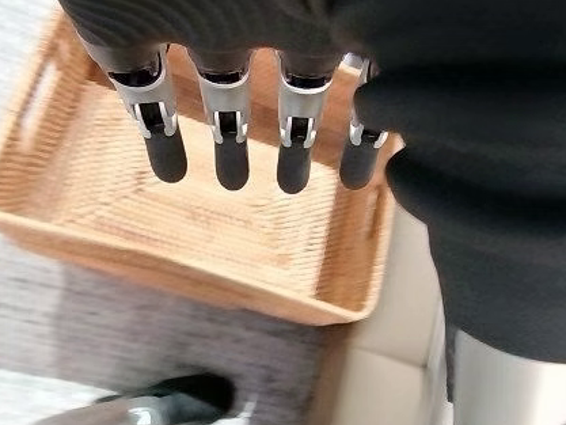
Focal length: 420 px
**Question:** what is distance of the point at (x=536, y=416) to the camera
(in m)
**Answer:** Somewhere near 0.070 m.

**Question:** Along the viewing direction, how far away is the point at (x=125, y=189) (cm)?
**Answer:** The camera is 50.4 cm from the point at (x=125, y=189).

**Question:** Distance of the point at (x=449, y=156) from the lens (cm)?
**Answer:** Depth: 6.4 cm.

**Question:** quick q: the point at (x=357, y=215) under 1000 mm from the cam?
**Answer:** yes

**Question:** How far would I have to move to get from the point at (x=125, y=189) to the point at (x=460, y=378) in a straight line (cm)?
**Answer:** Roughly 48.4 cm.

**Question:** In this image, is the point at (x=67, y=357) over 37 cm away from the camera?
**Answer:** yes

